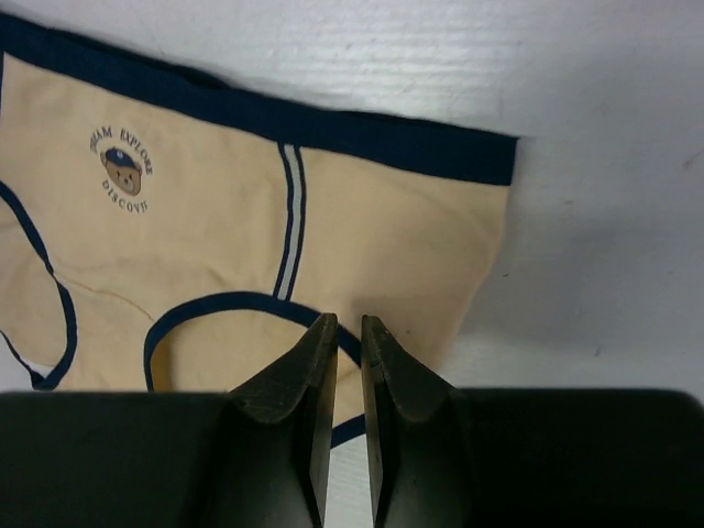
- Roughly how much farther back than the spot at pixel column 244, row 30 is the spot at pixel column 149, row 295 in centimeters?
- About 5.8 centimetres
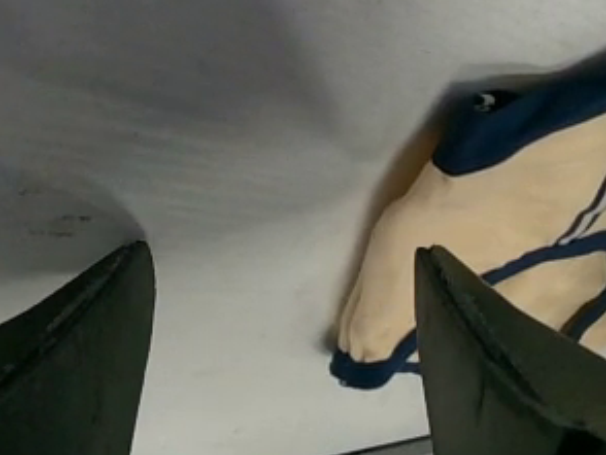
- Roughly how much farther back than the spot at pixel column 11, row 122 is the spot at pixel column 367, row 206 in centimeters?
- About 6.5 centimetres
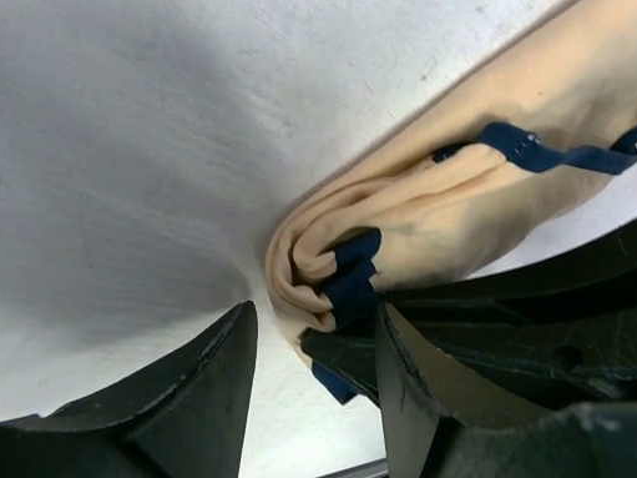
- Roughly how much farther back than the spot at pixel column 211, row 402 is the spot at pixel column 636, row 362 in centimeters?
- About 2.7 centimetres
